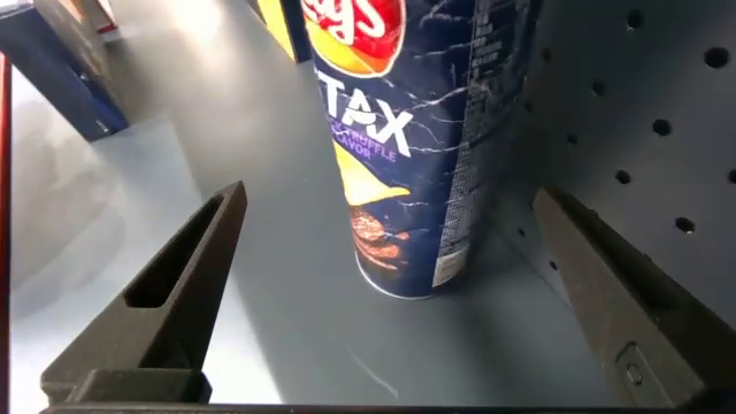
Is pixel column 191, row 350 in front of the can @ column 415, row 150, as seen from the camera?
yes
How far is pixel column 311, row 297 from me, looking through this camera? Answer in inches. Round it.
9 in
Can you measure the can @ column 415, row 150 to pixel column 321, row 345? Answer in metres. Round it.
0.15 m
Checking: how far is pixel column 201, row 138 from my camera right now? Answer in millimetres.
314 mm
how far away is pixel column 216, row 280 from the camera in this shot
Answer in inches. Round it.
4 in
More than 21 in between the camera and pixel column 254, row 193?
no
